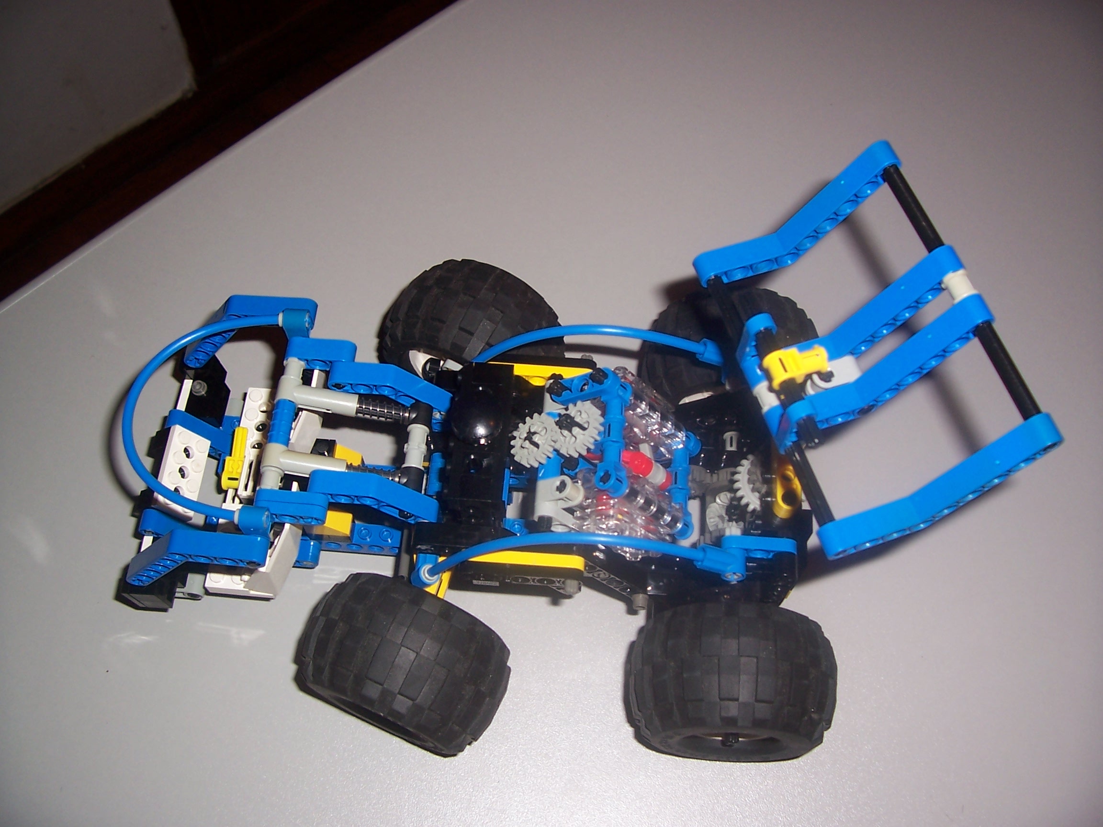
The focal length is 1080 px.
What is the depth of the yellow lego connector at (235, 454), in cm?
39.4
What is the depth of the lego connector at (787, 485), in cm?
34.9
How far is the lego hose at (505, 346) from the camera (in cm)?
36.3
